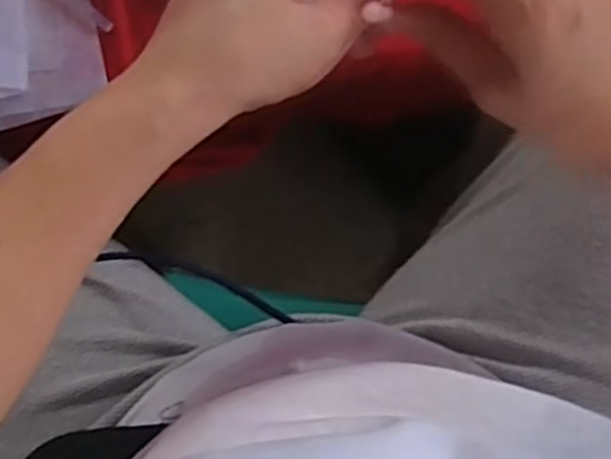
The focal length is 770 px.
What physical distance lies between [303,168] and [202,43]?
26.32 inches

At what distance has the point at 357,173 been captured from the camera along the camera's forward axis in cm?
93.6

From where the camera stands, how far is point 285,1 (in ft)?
0.99

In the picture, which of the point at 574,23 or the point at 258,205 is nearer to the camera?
the point at 574,23

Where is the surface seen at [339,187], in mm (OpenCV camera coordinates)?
(38, -51, 951)

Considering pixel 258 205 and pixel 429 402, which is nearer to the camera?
pixel 429 402

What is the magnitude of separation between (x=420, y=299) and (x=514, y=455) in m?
0.23

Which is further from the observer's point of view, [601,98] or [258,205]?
[258,205]

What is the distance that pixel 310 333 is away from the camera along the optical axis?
41.8cm

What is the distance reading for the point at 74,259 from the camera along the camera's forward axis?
0.28m

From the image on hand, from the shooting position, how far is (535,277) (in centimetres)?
45.4

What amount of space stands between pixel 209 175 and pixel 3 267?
715 mm

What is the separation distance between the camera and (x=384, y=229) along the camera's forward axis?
0.95m

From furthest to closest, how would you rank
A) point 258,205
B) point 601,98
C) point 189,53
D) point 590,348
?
1. point 258,205
2. point 590,348
3. point 601,98
4. point 189,53

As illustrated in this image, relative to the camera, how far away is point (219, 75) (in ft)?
0.95

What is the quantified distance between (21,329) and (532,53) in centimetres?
22.2

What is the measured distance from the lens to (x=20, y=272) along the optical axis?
0.27 m

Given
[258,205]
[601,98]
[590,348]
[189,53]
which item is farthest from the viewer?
[258,205]

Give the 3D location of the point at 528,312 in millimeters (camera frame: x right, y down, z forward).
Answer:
(125, 48, 451)

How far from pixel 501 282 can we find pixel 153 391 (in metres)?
0.21

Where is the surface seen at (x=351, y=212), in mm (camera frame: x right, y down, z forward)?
(53, -21, 956)

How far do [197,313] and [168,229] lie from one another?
1.572 feet

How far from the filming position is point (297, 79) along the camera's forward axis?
30.6 centimetres
